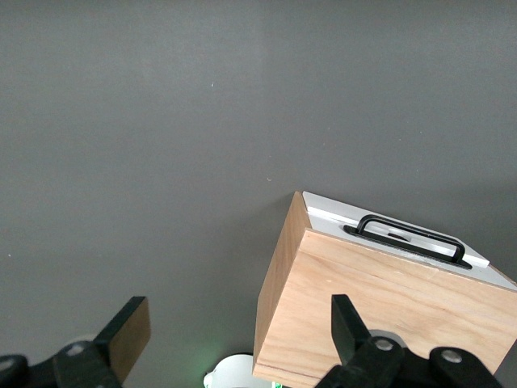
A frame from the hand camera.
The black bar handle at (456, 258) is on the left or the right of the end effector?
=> Right, judging by the image.
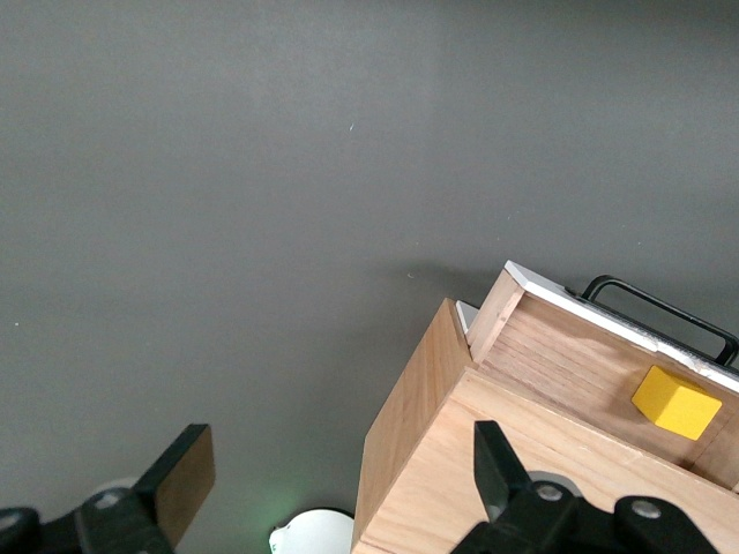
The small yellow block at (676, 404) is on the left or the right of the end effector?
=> Right, judging by the image.
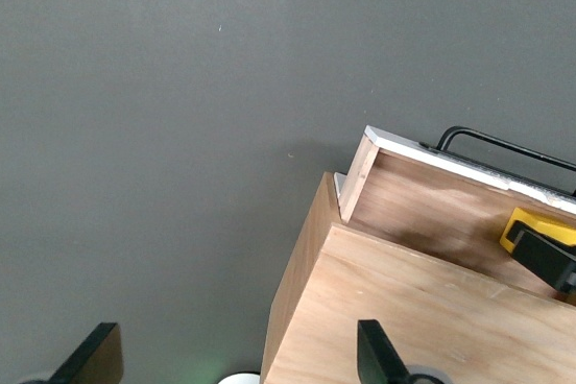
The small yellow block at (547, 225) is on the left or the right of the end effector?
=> Right, judging by the image.
